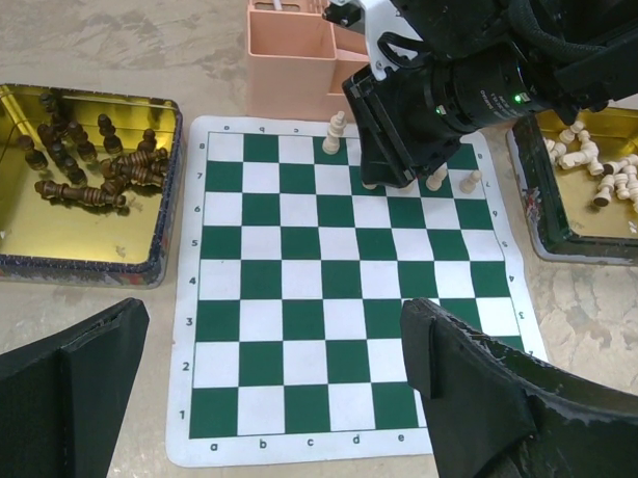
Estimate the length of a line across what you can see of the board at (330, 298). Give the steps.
Physical span ≈ 33.2 cm
Edges: (177, 289), (533, 312)
Apparent span = √((533 − 177)² + (312 − 289)²) = 357 px
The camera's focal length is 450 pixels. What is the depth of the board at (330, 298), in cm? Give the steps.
Distance = focal length × physical span / apparent span = 450 × 33.2 / 357 = 41.8 cm
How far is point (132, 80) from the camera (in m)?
0.491
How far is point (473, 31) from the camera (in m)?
0.246
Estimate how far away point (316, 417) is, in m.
0.358
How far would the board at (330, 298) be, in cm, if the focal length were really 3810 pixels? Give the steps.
Distance = focal length × physical span / apparent span = 3810 × 33.2 / 357 = 354.3 cm
